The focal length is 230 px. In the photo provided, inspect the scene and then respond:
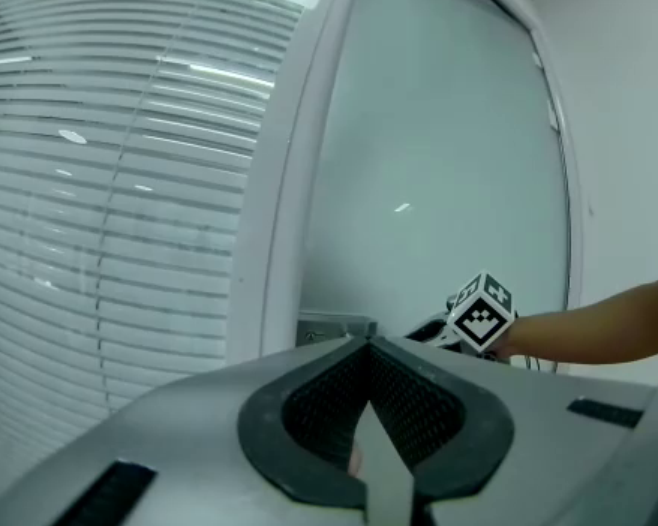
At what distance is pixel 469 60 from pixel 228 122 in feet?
2.078

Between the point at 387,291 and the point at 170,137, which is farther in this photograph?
the point at 387,291

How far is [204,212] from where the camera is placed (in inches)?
8.51

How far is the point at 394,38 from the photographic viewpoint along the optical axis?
32.5 centimetres

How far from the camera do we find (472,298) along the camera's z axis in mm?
254

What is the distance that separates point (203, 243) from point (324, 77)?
24.1 centimetres

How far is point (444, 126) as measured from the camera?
37.5 cm

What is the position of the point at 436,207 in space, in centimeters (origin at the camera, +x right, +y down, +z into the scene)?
(20.2, -10.2, 38.5)

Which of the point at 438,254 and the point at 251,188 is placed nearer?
the point at 251,188

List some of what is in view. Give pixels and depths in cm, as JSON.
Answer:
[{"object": "door", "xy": [433, 180], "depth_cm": 37.9}]

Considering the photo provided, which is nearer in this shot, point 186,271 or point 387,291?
point 186,271

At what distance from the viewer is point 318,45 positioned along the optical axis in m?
0.219

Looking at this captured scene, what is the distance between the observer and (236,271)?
22.5 centimetres

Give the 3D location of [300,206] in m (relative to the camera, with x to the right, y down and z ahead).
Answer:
(-0.031, -0.060, 0.235)

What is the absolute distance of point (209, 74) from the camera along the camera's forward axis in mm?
197

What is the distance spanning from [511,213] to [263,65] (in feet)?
1.949

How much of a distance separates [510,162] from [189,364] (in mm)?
743

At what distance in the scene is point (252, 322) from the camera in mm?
233
